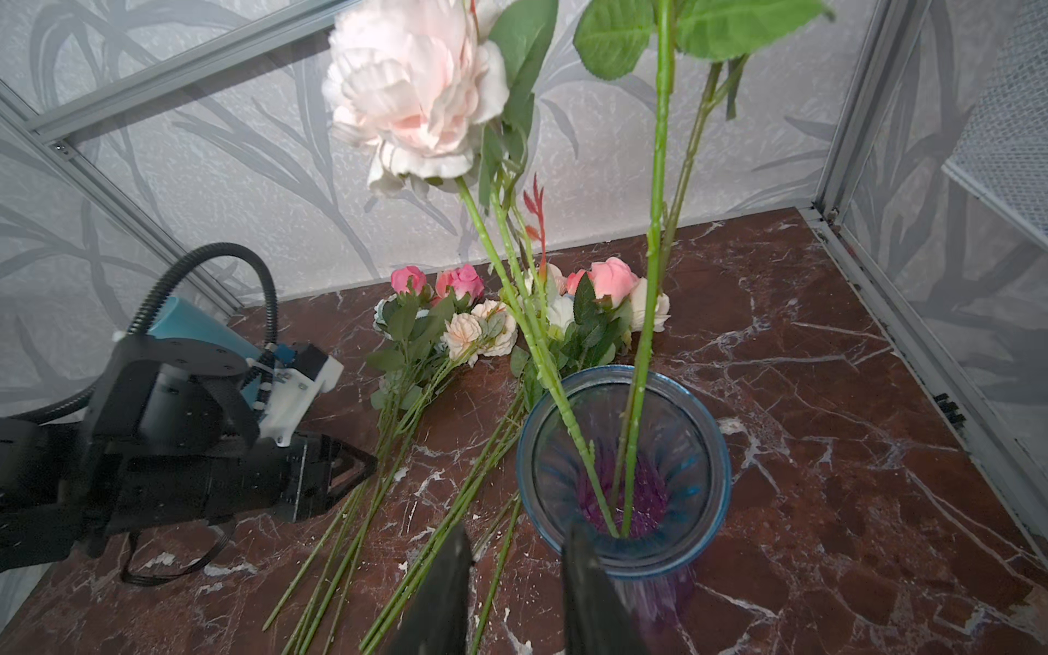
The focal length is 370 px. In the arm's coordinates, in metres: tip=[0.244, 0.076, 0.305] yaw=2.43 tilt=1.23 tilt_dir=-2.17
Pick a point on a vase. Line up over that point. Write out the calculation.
Vase: at (719, 471)
Where the gripper would land: (613, 647)
Gap right in the image ≈ 0.075 m
Gap up in the image ≈ 0.042 m
Image right, in the arm's axes = (cos(yaw), sin(yaw)) = (cos(2.43), sin(2.43)) = (-0.757, 0.653)
Image up, in the arm's axes = (-sin(yaw), cos(yaw)) = (-0.653, -0.757)
Move = gap right × image right + gap up × image up = 0.075 × (-0.757, 0.653) + 0.042 × (-0.653, -0.757) = (-0.084, 0.017) m
Target = tip + move = (0.244, 0.076) + (-0.084, 0.017) = (0.160, 0.093) m
Length of the move = √((-0.084)² + 0.017²) = 0.086 m
Lined up to begin with (within 0.02 m)? 0.086 ≥ 0.02, so no
